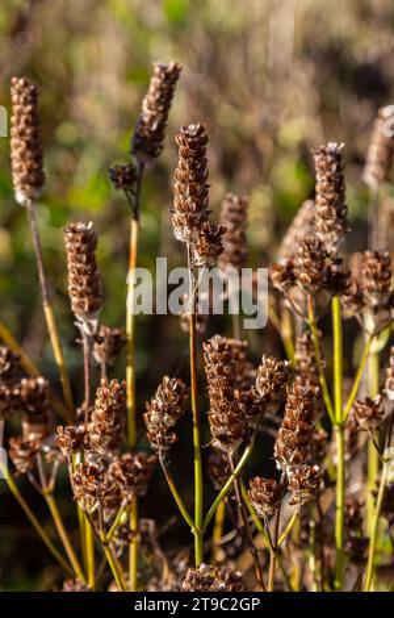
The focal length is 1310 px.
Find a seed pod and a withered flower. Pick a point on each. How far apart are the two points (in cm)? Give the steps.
Seed pod: pixel (25, 141), depth ≈ 37.7 cm
Withered flower: pixel (155, 112), depth ≈ 37.5 cm
Difference in the image plane ≈ 3.8 cm
Depth difference = 37.7 − 37.5 = 0.2 cm
Distance = √(difference in the image plane² + depth difference²) = √(3.8² + 0.2²) = 3.8 cm
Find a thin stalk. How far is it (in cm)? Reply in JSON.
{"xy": [196, 420], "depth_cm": 32.4}
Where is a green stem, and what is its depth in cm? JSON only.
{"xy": [319, 359], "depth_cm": 36.5}
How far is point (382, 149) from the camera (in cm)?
43.9
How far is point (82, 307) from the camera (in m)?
0.352
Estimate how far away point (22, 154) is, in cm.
37.9
